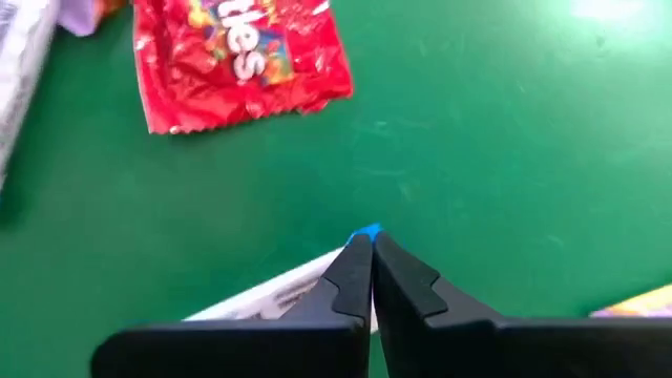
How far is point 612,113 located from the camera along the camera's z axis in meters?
0.14

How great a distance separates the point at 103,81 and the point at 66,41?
0.73 inches

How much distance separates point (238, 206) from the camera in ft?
0.39

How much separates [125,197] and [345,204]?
0.08 metres

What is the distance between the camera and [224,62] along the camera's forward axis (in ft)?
0.38

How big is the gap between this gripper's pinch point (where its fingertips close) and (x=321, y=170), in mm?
36

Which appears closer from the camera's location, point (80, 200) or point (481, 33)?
point (80, 200)

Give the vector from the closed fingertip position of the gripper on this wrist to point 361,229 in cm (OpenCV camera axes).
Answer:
(-0.4, -0.5, 1.5)

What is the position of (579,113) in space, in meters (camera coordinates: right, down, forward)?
(0.099, -0.032, 0.142)

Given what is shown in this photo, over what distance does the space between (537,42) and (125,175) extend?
16.9 centimetres

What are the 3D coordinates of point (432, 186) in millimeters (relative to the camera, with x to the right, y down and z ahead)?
(34, -2, 130)

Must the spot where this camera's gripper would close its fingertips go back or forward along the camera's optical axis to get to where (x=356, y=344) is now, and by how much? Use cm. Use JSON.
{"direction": "back", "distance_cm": 7.3}

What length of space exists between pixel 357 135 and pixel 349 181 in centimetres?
1.8

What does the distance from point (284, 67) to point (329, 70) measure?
0.02m

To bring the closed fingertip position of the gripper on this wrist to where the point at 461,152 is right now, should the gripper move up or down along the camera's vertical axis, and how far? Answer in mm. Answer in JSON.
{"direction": "up", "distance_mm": 33}

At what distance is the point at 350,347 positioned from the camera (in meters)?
0.04

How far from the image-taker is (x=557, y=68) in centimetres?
14.3

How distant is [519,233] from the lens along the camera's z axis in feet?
0.43

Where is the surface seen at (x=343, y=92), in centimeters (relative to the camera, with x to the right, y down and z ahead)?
(0.0, -3.7, 12.9)

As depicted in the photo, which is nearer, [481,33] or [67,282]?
[67,282]

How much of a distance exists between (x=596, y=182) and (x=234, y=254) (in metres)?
0.15

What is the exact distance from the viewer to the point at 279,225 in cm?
12.1

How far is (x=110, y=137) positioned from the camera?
0.12 metres

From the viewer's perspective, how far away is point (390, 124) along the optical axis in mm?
131

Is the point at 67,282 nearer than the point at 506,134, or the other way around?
the point at 67,282
